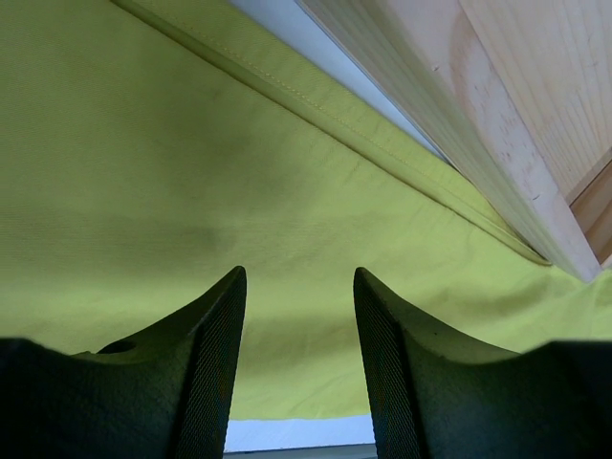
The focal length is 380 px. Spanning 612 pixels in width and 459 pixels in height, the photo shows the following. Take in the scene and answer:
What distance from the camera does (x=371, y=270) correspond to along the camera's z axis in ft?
0.726

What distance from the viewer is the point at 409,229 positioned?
0.711 feet

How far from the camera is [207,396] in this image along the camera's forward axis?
86 millimetres

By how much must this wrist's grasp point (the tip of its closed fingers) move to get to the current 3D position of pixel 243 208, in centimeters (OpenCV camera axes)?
(-2.3, -2.8, 0.8)

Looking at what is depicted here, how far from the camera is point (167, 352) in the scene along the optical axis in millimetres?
69

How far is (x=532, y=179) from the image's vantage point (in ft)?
0.531

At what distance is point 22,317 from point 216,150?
0.095 metres

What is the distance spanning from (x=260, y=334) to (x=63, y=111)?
13.9 cm

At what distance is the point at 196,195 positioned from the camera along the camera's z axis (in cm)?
14.4

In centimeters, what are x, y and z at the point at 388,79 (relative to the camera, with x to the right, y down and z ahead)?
(3.0, -5.6, 13.8)

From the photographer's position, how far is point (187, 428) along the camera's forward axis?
0.238 ft

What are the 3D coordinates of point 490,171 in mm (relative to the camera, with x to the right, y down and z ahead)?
(80, -26, 164)

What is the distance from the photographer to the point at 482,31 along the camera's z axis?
6.41 inches

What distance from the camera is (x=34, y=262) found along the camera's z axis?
12.8 centimetres

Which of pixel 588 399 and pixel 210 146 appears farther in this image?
pixel 210 146

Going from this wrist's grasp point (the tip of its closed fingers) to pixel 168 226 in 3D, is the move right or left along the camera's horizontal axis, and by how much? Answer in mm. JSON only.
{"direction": "left", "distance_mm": 50}

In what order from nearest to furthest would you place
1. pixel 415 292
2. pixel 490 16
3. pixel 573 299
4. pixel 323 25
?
pixel 323 25 → pixel 490 16 → pixel 415 292 → pixel 573 299

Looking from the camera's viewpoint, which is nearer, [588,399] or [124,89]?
[588,399]

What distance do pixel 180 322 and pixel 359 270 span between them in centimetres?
7.9

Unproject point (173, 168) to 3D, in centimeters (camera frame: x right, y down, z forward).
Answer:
(-4.8, -2.3, 13.4)

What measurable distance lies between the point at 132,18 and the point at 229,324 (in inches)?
3.61

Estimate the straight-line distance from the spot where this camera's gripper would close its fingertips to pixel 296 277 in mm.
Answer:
47

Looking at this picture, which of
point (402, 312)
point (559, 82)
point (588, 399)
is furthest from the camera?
point (559, 82)

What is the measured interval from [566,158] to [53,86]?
29.8 cm

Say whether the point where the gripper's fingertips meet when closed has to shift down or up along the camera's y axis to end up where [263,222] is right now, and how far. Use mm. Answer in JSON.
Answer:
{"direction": "up", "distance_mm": 22}

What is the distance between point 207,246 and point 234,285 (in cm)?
4.3

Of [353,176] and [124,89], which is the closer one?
[124,89]
